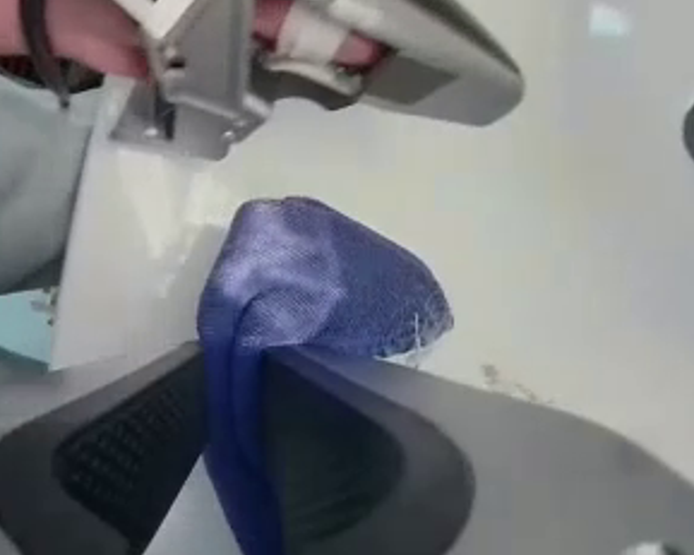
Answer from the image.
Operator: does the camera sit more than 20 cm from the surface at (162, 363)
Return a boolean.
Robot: false
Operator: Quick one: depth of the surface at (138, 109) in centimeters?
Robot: around 14.2 cm
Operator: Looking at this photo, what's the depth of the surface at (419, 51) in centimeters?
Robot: around 10.3 cm
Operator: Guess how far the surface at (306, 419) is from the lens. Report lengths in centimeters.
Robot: around 9.6 cm
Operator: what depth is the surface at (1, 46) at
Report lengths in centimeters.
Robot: around 8.6 cm
